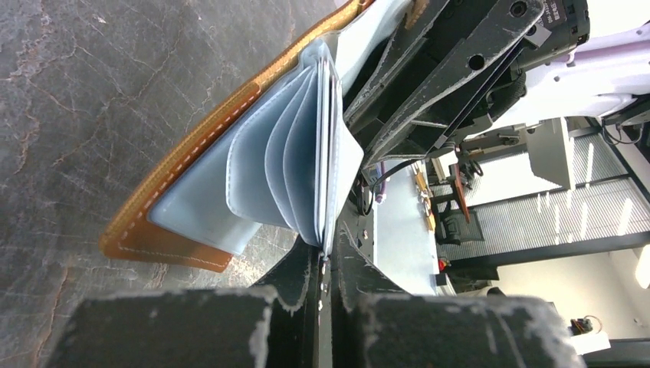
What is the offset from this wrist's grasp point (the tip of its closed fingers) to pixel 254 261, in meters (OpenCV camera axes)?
(-0.047, 0.030, 0.064)

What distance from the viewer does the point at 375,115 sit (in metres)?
0.175

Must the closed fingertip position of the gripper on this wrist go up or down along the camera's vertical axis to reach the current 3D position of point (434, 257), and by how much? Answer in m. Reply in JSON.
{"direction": "down", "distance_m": 0.165}

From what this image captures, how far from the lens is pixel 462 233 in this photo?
393.4cm

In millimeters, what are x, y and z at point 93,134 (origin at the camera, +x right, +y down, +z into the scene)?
(-101, -21, 139)

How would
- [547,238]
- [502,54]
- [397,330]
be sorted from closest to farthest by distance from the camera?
[397,330]
[502,54]
[547,238]

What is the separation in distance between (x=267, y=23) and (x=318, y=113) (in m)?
0.257

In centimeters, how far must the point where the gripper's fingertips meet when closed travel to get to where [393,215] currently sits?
44.0

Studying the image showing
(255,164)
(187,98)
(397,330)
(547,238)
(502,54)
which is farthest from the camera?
(547,238)

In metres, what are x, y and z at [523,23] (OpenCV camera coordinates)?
(0.099, -0.082, 0.167)

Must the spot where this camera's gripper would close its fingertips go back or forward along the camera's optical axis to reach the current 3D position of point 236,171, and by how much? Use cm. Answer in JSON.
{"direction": "back", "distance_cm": 3.9}

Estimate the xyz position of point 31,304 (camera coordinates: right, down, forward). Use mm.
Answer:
(-98, 39, 108)

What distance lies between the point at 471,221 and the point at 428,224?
11.342ft

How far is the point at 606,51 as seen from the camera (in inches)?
12.65

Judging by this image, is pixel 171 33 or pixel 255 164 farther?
pixel 171 33

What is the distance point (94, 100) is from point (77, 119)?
0.013 meters

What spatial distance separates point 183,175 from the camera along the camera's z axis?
114mm

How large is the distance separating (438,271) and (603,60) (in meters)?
0.622

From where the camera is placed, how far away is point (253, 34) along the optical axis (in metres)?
0.285

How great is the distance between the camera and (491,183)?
4.295 m

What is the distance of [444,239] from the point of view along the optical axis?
13.202 feet

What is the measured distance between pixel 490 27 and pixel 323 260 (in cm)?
15.2

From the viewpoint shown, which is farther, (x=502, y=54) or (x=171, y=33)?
(x=171, y=33)

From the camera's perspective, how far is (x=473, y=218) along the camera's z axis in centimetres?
404.3

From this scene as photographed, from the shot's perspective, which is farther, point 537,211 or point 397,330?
point 537,211

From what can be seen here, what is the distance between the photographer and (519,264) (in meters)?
4.046

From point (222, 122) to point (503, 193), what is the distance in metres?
4.735
